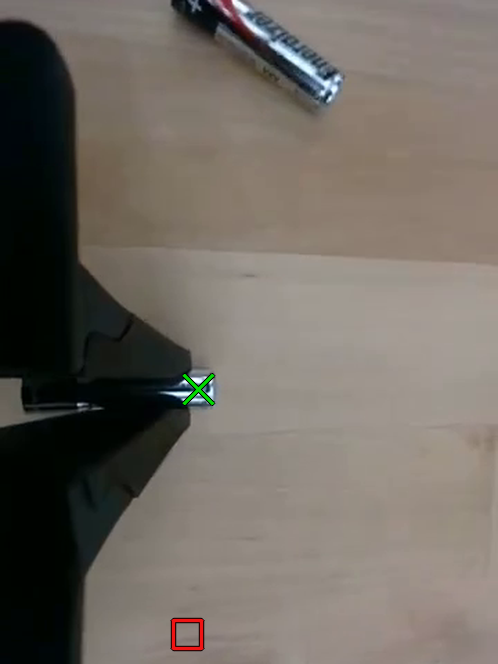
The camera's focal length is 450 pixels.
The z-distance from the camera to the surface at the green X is 10 centimetres.
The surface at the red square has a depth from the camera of 10 centimetres.
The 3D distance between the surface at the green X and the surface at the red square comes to 6 centimetres.
